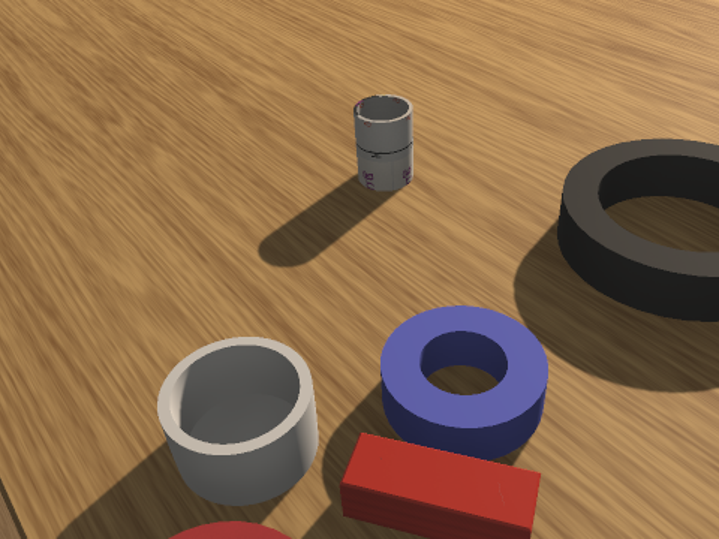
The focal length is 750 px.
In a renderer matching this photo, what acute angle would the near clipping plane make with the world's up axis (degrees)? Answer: 39 degrees
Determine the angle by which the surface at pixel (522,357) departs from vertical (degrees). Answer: 90 degrees
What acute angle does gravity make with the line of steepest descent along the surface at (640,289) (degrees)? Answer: 0 degrees
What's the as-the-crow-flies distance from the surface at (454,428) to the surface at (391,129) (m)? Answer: 0.17 m
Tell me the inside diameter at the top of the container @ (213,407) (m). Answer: 0.04 m
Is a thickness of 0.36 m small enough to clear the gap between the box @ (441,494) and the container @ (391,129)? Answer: no
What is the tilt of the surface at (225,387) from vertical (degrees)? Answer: 2 degrees
